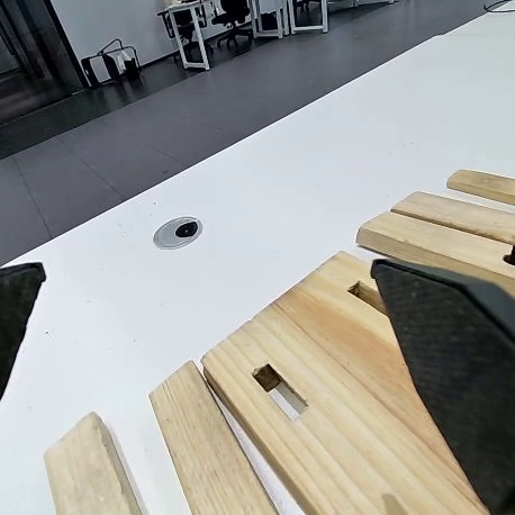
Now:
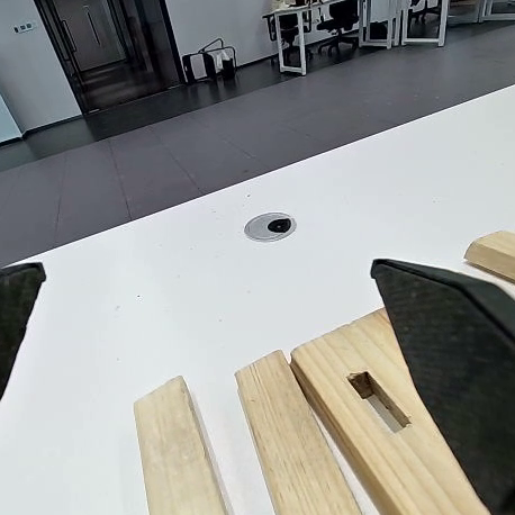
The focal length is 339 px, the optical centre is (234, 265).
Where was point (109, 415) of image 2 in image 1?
[21, 469]
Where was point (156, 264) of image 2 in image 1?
[64, 292]
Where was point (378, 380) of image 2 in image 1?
[278, 370]
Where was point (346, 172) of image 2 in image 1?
[248, 167]
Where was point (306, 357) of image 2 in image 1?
[214, 361]
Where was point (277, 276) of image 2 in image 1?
[188, 282]
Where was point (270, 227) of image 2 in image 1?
[178, 233]
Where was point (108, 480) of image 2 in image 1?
out of view
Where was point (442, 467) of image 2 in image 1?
[337, 442]
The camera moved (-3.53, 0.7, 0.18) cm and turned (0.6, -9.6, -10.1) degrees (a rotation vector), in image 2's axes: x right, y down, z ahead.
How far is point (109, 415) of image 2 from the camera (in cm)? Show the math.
In image 1: (21, 469)
Lens distortion: small
Corrected for the turn = (21, 469) rotated by (-0.6, 9.6, 10.1) degrees = (63, 423)
Shift in x = 63 − 109 = -46 px
Pixels from centre = 63 − 234 = -171 px
Depth = (focal length × move right − pixels from centre × move ahead) ÷ shift = (339 × (-3.53) − (-171) × 0.18) ÷ (-46) = (-1196.67 − (-30.78)) ÷ (-46) = -1165.89 ÷ (-46) = 25.3 cm
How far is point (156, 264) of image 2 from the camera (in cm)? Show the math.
In image 1: (64, 292)
Lens distortion: small
Corrected for the turn = (64, 292) rotated by (-0.6, 9.6, 10.1) degrees = (128, 270)
Shift in x = 128 − 156 = -28 px
Pixels from centre = 128 − 234 = -106 px
Depth = (focal length × move right − pixels from centre × move ahead) ÷ shift = (339 × (-3.53) − (-106) × 0.18) ÷ (-28) = (-1196.67 − (-19.08)) ÷ (-28) = -1177.59 ÷ (-28) = 42.1 cm
